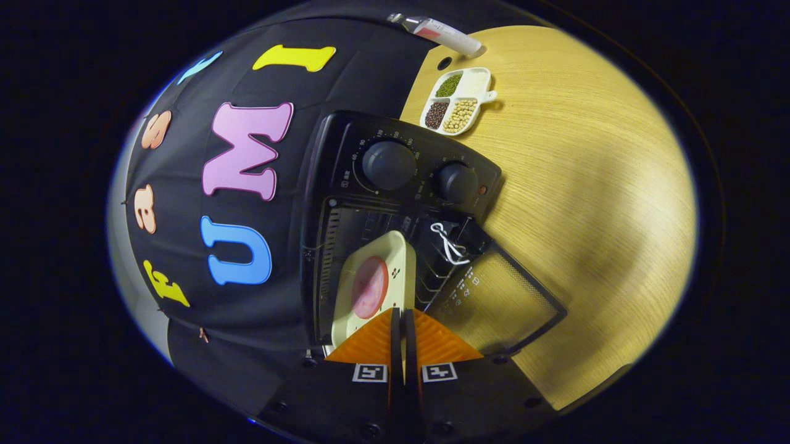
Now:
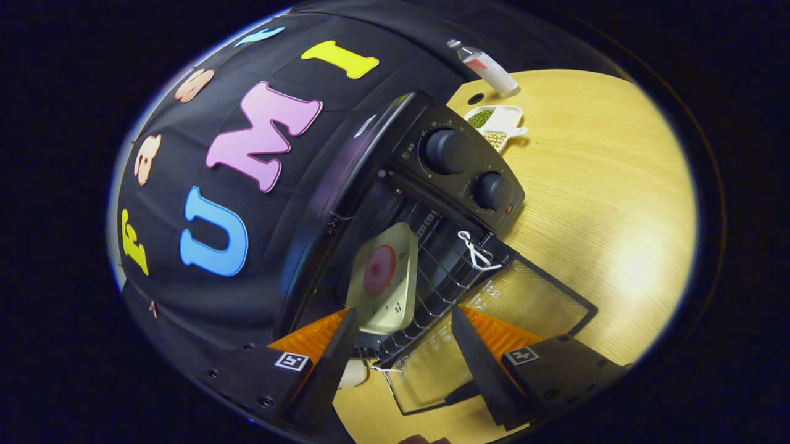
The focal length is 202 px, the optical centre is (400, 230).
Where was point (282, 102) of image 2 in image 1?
[253, 115]
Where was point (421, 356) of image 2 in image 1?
hidden
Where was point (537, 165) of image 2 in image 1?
[515, 131]
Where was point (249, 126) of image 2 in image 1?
[230, 146]
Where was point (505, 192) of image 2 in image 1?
[468, 180]
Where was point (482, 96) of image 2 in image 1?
[450, 59]
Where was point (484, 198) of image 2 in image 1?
[444, 194]
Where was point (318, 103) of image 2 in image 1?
[288, 105]
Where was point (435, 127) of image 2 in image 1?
[365, 145]
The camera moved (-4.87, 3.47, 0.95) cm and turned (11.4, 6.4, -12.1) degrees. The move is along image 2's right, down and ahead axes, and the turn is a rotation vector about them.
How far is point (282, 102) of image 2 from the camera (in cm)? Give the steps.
Same point in image 1: (253, 115)
Lens distortion: too large to triangulate
Depth ≈ 43.8 cm
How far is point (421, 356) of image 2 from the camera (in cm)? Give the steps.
Same point in image 1: hidden, so can't triangulate
Depth ≈ 23.9 cm
